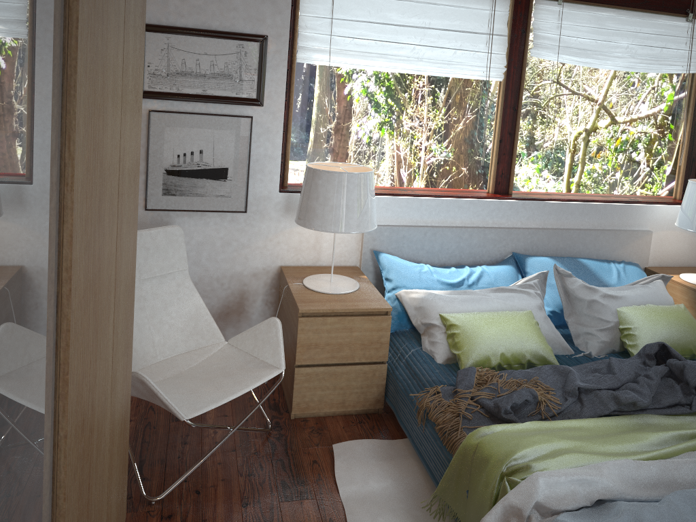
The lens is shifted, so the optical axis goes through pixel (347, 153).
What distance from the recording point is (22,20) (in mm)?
527

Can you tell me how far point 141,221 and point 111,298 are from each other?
195 cm

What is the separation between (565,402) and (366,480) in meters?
0.81

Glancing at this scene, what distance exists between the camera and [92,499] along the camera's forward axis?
101 centimetres

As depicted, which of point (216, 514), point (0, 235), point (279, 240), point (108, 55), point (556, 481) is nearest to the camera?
point (0, 235)

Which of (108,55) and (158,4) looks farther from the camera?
(158,4)

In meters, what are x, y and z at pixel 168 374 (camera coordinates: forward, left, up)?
(2.43, 0.74, -0.90)

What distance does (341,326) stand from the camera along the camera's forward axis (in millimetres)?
2628

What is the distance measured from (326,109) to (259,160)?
0.48m

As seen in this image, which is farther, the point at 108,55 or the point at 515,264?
the point at 515,264

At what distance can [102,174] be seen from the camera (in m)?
0.94

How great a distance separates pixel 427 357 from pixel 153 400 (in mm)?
1215

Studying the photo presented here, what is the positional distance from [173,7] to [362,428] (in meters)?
2.15

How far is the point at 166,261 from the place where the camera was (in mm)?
2654

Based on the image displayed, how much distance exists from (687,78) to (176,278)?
11.0ft

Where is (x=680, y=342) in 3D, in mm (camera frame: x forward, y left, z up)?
(2818, -1581, -897)

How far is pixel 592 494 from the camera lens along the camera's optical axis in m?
1.73

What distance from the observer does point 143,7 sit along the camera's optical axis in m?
1.45

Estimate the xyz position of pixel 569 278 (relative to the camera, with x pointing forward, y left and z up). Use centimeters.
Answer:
(309, -116, -65)

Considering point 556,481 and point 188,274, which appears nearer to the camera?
point 556,481

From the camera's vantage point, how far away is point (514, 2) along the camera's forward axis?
3.46 meters

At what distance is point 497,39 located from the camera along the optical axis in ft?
11.3

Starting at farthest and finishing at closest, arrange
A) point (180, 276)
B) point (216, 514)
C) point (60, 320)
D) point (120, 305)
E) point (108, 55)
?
point (180, 276), point (216, 514), point (120, 305), point (108, 55), point (60, 320)
